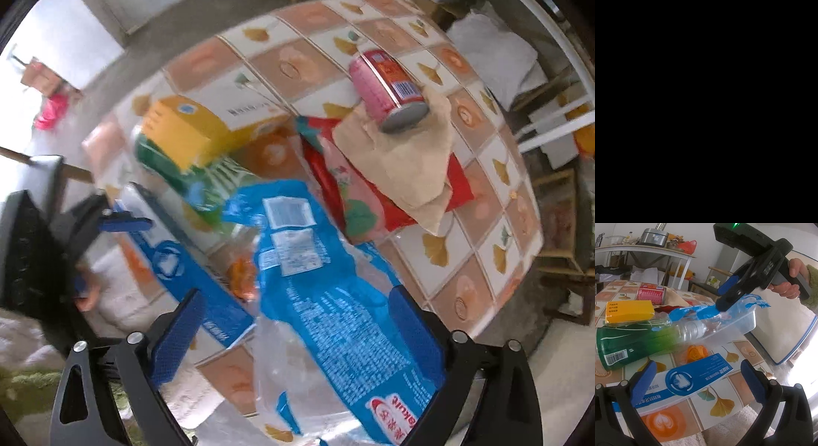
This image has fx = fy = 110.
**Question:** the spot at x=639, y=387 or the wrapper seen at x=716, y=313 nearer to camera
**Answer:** spot at x=639, y=387

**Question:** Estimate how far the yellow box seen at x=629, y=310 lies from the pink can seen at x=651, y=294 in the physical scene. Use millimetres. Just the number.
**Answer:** 207

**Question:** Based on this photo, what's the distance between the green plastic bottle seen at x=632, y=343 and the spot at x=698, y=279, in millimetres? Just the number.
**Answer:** 2444

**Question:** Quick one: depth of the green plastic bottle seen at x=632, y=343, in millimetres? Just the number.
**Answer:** 115

